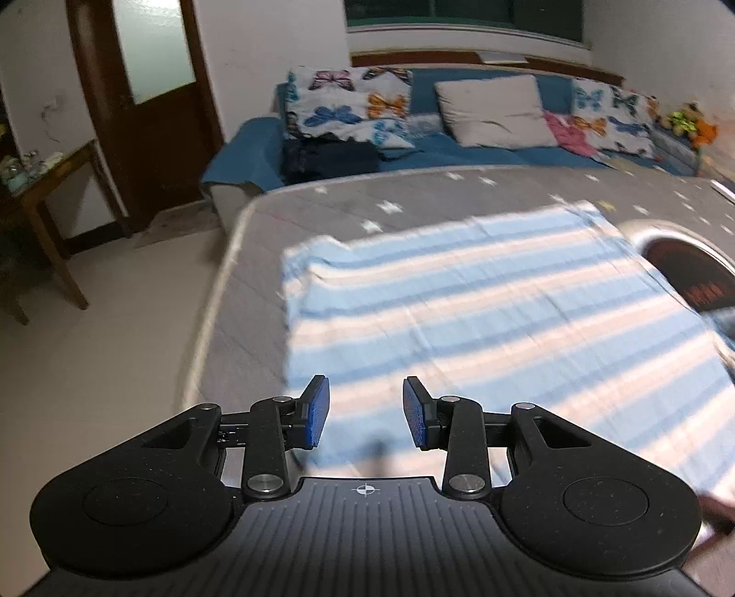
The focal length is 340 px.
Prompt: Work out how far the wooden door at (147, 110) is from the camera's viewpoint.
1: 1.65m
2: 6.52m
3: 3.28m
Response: 1

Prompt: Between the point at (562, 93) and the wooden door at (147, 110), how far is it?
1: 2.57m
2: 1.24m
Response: 1

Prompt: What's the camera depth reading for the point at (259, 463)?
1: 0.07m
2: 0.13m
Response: 1

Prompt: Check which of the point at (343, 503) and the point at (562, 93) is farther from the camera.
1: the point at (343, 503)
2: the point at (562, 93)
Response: 2

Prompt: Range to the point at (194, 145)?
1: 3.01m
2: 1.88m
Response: 2

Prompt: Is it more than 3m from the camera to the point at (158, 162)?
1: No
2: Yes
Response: 1

